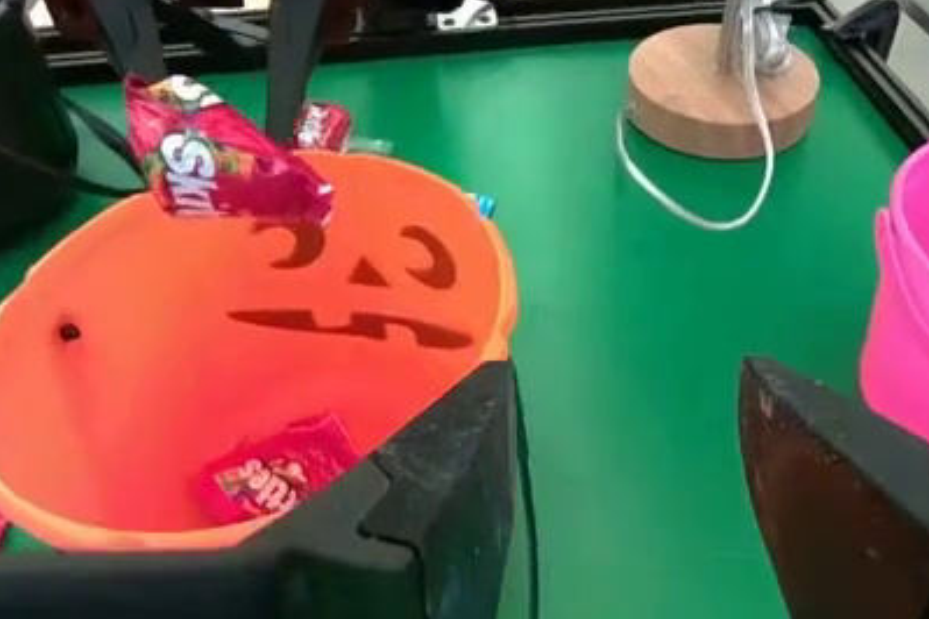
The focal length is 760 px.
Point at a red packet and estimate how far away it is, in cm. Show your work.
Position in the image: (220, 173)
Edge pixels: (224, 215), (230, 106)
Size in pixels = √((230 - 224)² + (215 - 106)²) = 109 px
True size ≈ 3.2 cm
Depth = focal length · true size / size in pixels = 760 · 3.2 / 109 = 22.3 cm
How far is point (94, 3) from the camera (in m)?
0.228
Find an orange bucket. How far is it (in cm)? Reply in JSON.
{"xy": [189, 331], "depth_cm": 33.5}
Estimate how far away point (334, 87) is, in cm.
60.3
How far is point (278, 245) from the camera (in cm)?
34.0
